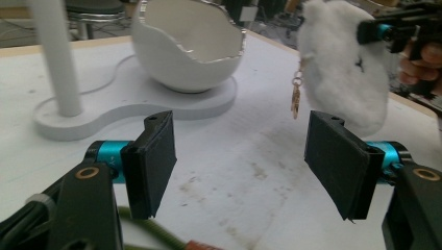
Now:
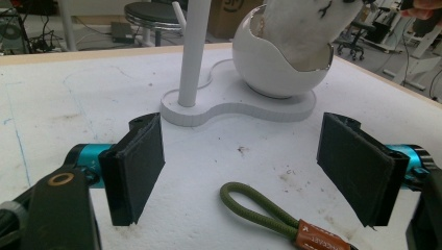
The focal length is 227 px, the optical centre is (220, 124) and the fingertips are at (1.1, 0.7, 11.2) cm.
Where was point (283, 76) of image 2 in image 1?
[186, 69]
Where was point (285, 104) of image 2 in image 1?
[200, 99]
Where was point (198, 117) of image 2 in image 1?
[83, 127]
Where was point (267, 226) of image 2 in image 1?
out of view
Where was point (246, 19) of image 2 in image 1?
[141, 5]
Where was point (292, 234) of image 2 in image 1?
out of view
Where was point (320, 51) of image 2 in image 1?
[231, 36]
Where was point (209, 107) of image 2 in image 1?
[99, 114]
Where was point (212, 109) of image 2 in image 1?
[104, 116]
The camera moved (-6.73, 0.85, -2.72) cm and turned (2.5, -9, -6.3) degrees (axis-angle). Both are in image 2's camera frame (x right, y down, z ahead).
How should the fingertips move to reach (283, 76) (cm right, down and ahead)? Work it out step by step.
Match in image 1: (186, 69)
Lens distortion: small
With the camera's turn undone = (186, 69) rotated by (-2.5, 9, 6.3) degrees = (228, 78)
Shift in x = 228 − 283 = -55 px
Pixels from centre = 228 − 220 = 8 px
Depth = (focal length × move right − pixels from centre × move ahead) / shift = (227 × (-6.73) − 8 × (-2.72)) / (-55) = (-1527.71 − (-21.76)) / (-55) = -1505.95 / (-55) = 27.4 cm
Right of the camera = (x − centre x) × depth / focal length = (283 − 220) × 27.4 / 227 = 7.6 cm
Down from the camera = (y − centre y) × depth / focal length = (76 − 124) × 27.4 / 227 = -5.8 cm
From the fingertips = (right, down, depth) − fingertips = (7.6, -5.8, 27.4) − (1.1, 0.7, 11.2) = (6.5, -6.5, 16.2) cm
Between the fingers? no
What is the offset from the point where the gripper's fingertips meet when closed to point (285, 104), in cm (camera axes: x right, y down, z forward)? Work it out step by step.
Match in image 1: (200, 99)
Lens distortion: small
With the camera's turn undone = (200, 99) rotated by (-2.5, 9, 6.3) degrees = (238, 109)
Shift in x = 238 − 285 = -47 px
Pixels from centre = 238 − 220 = 18 px
Depth = (focal length × move right − pixels from centre × move ahead) / shift = (227 × (-6.73) − 18 × (-2.72)) / (-47) = (-1527.71 − (-48.96)) / (-47) = -1478.75 / (-47) = 31.5 cm
Right of the camera = (x − centre x) × depth / focal length = (285 − 220) × 31.5 / 227 = 9.0 cm
Down from the camera = (y − centre y) × depth / focal length = (104 − 124) × 31.5 / 227 = -2.8 cm
From the fingertips = (right, down, depth) − fingertips = (9.0, -2.8, 31.5) − (1.1, 0.7, 11.2) = (7.9, -3.5, 20.3) cm
Between the fingers? no
